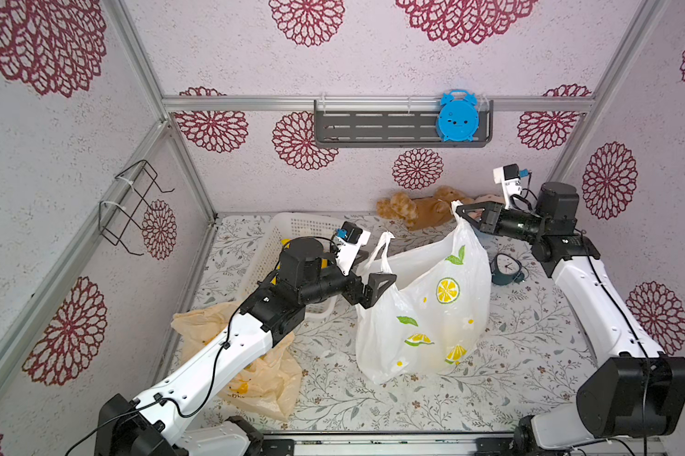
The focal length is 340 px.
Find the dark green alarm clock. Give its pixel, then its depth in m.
(509, 270), 1.038 m
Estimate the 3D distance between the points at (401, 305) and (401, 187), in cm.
61.5
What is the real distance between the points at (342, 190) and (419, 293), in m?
0.59
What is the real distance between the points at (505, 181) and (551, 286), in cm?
52.1
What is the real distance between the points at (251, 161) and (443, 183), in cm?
64.8
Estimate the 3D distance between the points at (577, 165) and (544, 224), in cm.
62.3
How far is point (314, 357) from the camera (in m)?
0.91
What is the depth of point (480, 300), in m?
0.81
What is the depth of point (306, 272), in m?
0.56
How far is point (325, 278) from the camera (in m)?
0.61
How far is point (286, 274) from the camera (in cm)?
55.1
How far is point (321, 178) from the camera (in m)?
1.17
